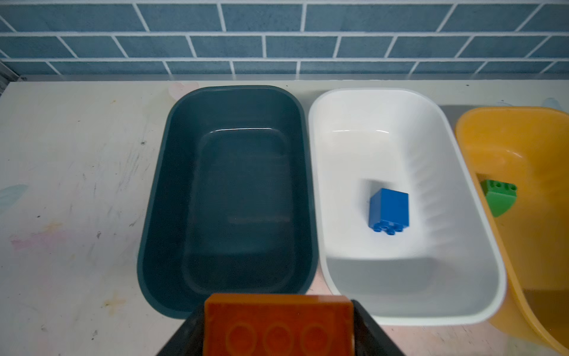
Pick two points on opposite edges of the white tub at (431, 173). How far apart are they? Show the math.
True size ≈ 24.6 cm
Edge pixels: (397, 89), (418, 325)
Size in pixels = √((418 − 397)² + (325 − 89)²) = 237 px
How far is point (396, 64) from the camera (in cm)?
37.6
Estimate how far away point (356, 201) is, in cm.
26.4
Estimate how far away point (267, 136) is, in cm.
30.0
